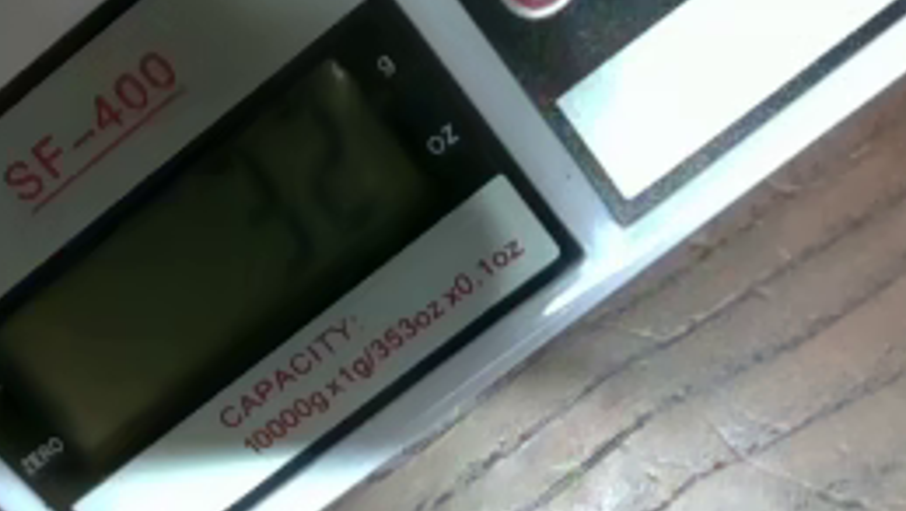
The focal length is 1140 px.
**Question:** If you cut the photo in half but wanted to keep the display, which half would you throw away, left or right?
[a] right
[b] left
**Answer:** a

**Question:** In a 1x2 grid whose cells are indexed by decreasing x, which cell contains the display, column 1 or column 0?
[a] column 1
[b] column 0
**Answer:** a

